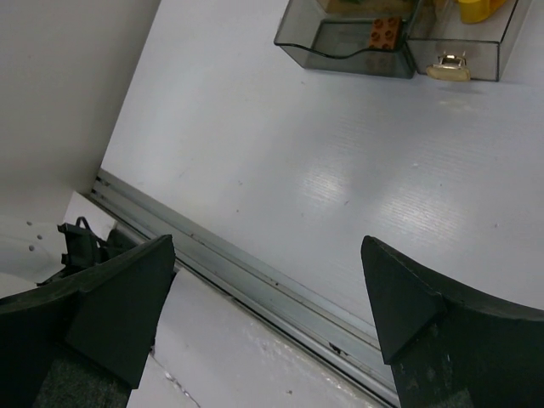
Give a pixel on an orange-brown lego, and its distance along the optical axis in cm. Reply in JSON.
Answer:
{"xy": [385, 32], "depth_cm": 37.4}

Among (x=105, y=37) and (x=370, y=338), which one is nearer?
(x=370, y=338)

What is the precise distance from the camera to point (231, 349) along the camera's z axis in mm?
424

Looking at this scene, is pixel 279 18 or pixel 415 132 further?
pixel 279 18

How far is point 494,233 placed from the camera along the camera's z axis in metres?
0.30

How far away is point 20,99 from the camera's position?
60.9cm

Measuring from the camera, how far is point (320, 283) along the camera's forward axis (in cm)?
38.0

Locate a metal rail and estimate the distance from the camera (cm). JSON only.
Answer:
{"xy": [280, 280], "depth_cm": 41.5}

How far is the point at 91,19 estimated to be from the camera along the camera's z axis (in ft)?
2.15

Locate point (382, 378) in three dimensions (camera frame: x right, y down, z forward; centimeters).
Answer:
(10.5, 18.1, 33.8)

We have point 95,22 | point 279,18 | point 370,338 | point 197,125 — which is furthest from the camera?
point 95,22

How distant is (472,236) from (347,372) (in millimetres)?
190

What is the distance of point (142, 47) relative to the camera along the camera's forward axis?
741 millimetres

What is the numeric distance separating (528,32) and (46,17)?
0.74 meters

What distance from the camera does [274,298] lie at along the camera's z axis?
42.0cm

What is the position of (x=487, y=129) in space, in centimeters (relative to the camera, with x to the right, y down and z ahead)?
(19.7, -6.8, 31.3)

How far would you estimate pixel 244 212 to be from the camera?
46.1cm

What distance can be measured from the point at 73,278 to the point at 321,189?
1.073 feet

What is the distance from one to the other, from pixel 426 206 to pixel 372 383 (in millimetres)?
188
